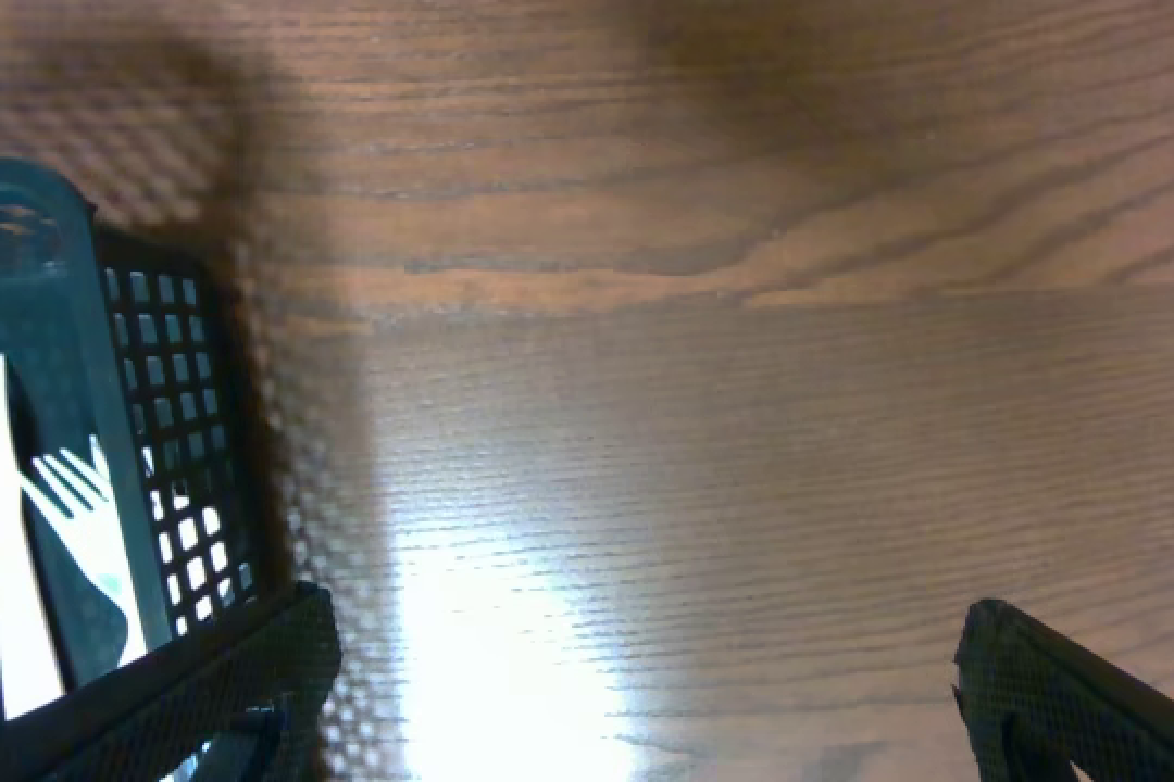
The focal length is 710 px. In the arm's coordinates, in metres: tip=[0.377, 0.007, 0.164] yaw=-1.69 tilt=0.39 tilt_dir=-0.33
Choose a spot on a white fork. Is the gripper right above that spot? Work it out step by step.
White fork: pixel (31, 644)
Going straight down, the gripper lands at: (605, 455)
Gap right in the image ≈ -0.208 m
Gap up in the image ≈ -0.066 m
Image right, in the arm's axes = (cos(yaw), sin(yaw)) = (cos(-1.69), sin(-1.69)) = (-0.119, -0.993)
Image up, in the arm's axes = (-sin(yaw), cos(yaw)) = (0.993, -0.119)
Move = gap right × image right + gap up × image up = -0.208 × (-0.119, -0.993) + (-0.066) × (0.993, -0.119) = (-0.041, 0.214) m
New position = tip + move = (0.377, 0.007) + (-0.041, 0.214) = (0.336, 0.221) m
Distance to move = √((-0.041)² + 0.214²) = 0.218 m
Lined up (within 0.02 m)? 0.218 ≥ 0.02, so no
